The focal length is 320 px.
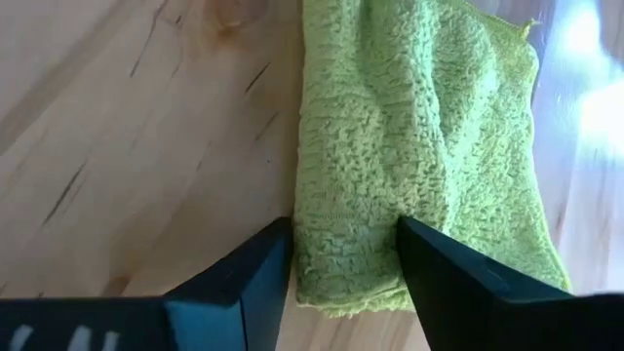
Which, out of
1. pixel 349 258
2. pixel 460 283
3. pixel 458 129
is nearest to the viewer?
pixel 460 283

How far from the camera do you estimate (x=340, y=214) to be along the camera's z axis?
4.00 inches

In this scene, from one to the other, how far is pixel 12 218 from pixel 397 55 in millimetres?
127

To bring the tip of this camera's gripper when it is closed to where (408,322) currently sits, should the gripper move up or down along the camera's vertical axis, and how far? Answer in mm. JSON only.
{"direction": "down", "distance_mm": 40}

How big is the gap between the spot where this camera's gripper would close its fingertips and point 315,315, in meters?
0.032

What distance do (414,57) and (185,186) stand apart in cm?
9.3

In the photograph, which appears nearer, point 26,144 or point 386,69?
point 26,144

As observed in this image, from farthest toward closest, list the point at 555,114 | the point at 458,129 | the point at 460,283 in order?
the point at 555,114, the point at 458,129, the point at 460,283

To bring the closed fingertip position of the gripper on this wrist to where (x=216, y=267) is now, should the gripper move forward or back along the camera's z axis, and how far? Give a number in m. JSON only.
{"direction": "back", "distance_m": 0.040}

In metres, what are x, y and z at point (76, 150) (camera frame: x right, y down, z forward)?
(-0.066, -0.007, 0.087)

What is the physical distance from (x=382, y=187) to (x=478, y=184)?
0.059m

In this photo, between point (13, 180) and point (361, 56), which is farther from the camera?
point (361, 56)

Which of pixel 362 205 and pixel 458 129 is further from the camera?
pixel 458 129

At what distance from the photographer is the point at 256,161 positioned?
0.108m

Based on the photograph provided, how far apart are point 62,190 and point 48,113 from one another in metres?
0.021

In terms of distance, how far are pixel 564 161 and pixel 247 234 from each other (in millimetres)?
185

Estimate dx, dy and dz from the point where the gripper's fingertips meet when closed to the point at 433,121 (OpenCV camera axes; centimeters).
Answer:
(3.3, -3.9, 0.5)

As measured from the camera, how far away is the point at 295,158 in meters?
0.115

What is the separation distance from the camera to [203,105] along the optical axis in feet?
0.335

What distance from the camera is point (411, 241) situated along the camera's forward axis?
9.2 centimetres

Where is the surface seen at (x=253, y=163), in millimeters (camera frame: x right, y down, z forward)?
(-20, -5, 108)

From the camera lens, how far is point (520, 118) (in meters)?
0.153

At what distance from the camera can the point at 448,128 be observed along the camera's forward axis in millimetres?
132

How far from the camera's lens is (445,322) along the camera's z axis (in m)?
0.075

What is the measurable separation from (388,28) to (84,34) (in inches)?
3.94

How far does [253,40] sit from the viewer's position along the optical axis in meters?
0.113

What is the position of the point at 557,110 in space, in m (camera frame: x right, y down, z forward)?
(0.144, -0.039, 0.184)
